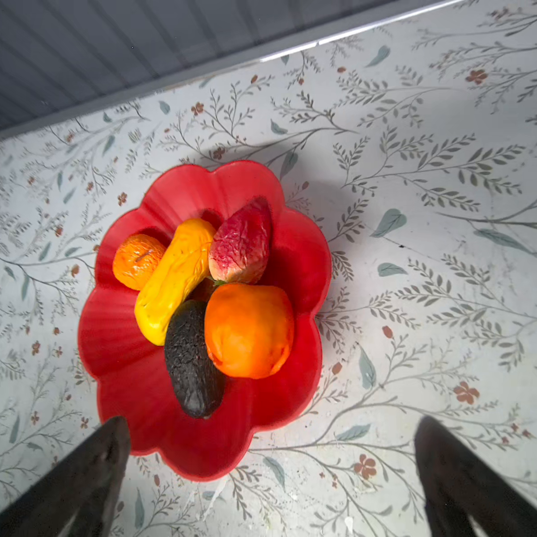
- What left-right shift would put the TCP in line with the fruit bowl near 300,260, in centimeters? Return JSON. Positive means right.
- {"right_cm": 1.8}
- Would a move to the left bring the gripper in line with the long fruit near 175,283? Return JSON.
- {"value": true}
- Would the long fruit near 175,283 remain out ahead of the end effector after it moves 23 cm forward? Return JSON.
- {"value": false}
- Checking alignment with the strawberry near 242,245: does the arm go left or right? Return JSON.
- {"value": "left"}
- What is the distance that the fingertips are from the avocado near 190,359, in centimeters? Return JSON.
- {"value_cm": 16.8}
